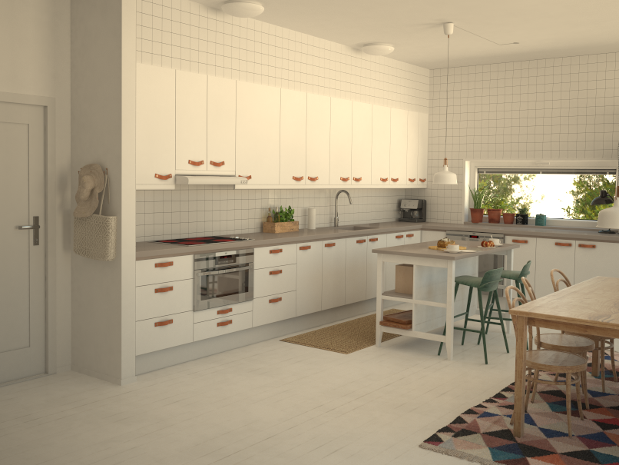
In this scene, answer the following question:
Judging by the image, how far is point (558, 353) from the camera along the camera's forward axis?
4.22 metres

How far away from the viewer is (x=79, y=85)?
4994 mm

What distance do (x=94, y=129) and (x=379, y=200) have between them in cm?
439

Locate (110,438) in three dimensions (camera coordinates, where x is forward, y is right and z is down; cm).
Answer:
(389, -112, 116)

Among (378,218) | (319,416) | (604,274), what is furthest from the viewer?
(378,218)

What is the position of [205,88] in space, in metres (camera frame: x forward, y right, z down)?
(5.67, -0.87, -1.20)

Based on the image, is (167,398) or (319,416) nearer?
(319,416)

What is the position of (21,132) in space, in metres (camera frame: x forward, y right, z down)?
(4.83, -2.03, -0.71)

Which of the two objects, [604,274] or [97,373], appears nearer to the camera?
[97,373]

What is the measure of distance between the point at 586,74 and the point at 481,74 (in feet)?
4.14

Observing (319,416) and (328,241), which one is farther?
(328,241)

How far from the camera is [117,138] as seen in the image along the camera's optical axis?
4.75 m

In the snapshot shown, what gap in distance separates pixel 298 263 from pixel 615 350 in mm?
2927

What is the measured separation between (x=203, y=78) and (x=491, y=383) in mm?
3318

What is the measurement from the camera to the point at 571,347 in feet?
14.4

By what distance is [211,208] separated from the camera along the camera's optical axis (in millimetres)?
6272

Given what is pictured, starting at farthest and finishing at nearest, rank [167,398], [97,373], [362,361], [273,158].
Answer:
[273,158] → [362,361] → [97,373] → [167,398]

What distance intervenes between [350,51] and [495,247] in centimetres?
267

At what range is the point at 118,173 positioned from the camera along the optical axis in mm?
4758

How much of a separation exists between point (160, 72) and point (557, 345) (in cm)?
351

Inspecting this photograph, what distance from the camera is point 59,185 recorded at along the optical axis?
5.05 metres

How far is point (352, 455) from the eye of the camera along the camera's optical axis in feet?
12.1

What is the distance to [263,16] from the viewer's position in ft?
19.6
